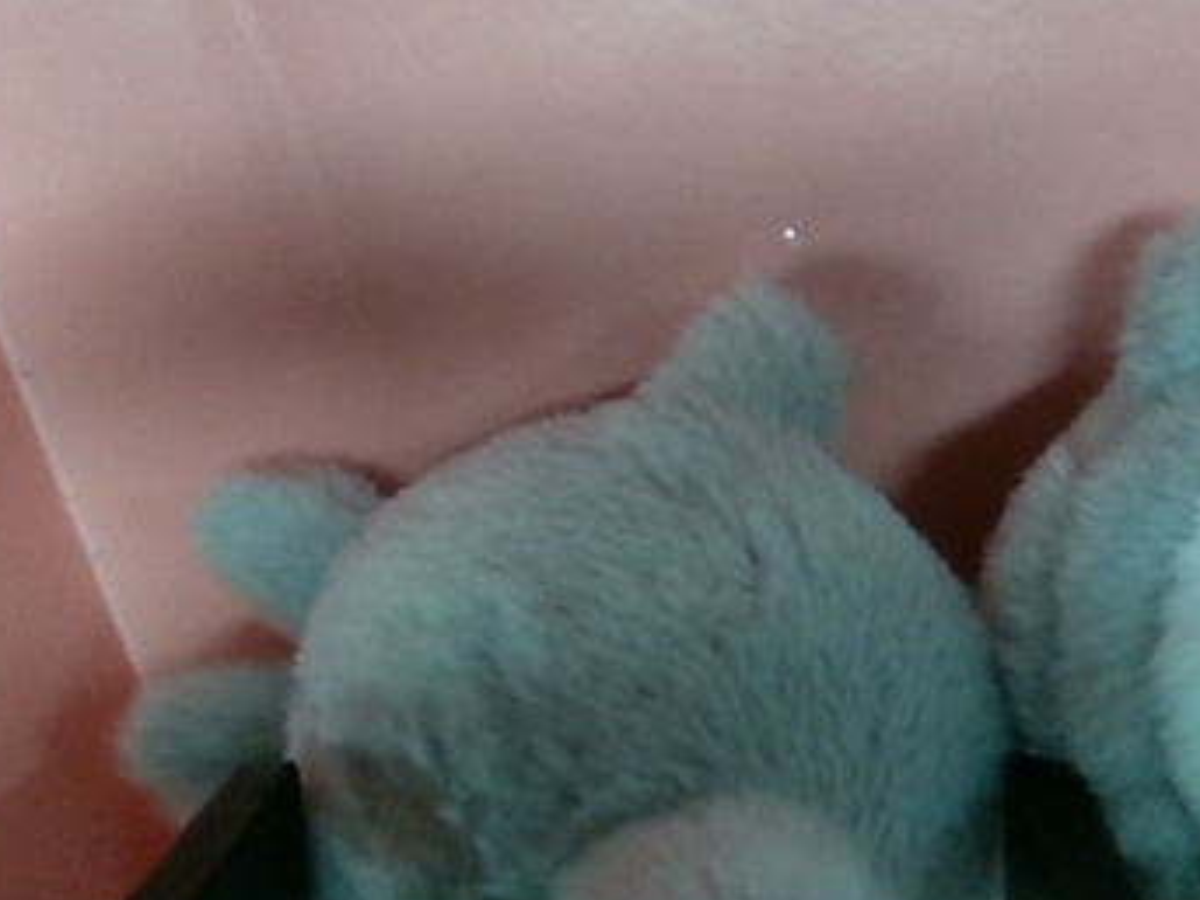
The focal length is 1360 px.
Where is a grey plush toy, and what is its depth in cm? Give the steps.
Pixel: (638, 719)
Edges: (316, 899), (986, 653)
Apparent size = √((986 - 316)² + (899 - 653)²) = 714 px
True size ≈ 7.4 cm
Depth = focal length × true size / apparent size = 1360 × 7.4 / 714 = 14.1 cm
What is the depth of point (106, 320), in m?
0.188
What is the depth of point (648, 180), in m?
0.180
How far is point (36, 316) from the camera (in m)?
0.188
